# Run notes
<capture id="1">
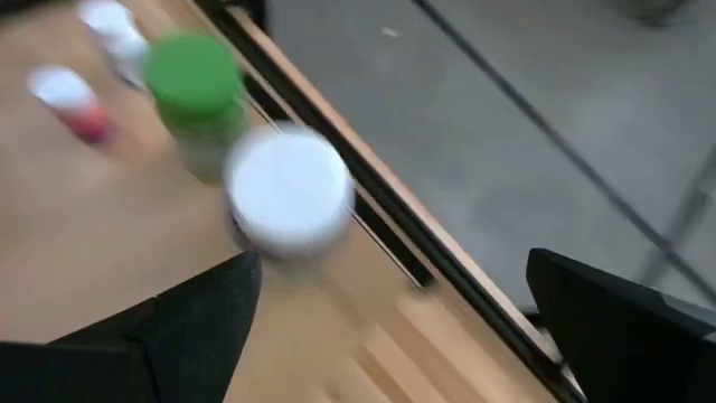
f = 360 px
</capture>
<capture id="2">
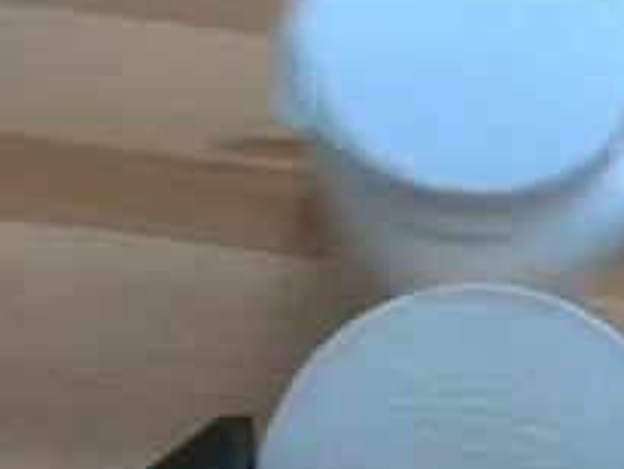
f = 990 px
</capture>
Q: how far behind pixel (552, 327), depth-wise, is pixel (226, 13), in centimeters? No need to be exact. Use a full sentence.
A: The additional distance from the camera to pixel (226, 13), beyond pixel (552, 327), is 10 cm.
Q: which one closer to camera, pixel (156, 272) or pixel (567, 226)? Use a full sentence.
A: For pixel (156, 272) versus pixel (567, 226), closer to the camera is pixel (567, 226).
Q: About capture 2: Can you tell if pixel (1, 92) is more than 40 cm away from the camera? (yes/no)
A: no
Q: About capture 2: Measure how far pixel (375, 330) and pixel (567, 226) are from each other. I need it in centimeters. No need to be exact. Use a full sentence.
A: Between pixel (375, 330) and pixel (567, 226), the distance is 3 cm.
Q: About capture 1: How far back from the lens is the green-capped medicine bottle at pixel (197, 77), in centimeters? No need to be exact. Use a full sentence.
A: Looking through the camera, the green-capped medicine bottle at pixel (197, 77) is about 18 cm away.
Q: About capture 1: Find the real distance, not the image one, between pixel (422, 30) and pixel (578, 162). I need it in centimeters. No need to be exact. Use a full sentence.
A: A string stretched from pixel (422, 30) to pixel (578, 162) would measure 91 cm.
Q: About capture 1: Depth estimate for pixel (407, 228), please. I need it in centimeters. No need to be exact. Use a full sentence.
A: Pixel (407, 228) lies at roughly 42 cm from the camera.
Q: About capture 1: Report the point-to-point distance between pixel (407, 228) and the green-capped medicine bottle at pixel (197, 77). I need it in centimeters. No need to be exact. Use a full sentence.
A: distance from pixel (407, 228) to the green-capped medicine bottle at pixel (197, 77) is roughly 29 cm
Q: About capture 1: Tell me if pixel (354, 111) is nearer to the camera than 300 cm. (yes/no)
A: yes
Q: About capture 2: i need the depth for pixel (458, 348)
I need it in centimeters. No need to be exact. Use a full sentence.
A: The scene depth at pixel (458, 348) is 10 cm.
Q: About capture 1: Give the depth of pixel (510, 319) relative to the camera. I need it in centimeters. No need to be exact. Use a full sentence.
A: The camera sees pixel (510, 319) at a depth of 42 cm.
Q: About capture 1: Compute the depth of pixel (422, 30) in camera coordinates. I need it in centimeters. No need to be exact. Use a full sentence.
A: Pixel (422, 30) sits 165 cm from the camera.
